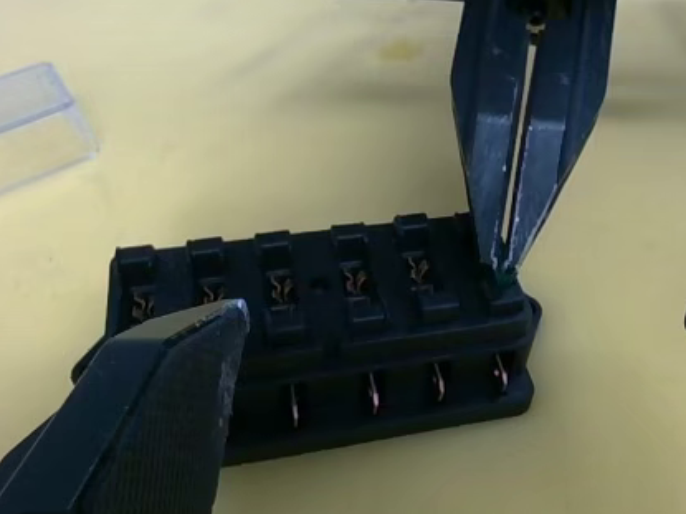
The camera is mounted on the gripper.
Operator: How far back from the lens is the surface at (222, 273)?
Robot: ~14.3 centimetres
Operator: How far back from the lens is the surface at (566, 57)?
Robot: ~13.4 centimetres
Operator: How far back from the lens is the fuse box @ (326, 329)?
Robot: ~13.5 centimetres
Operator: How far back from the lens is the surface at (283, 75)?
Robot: ~25.6 centimetres
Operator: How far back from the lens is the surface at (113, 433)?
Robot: ~6.4 centimetres
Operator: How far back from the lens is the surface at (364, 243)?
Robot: ~14.6 centimetres
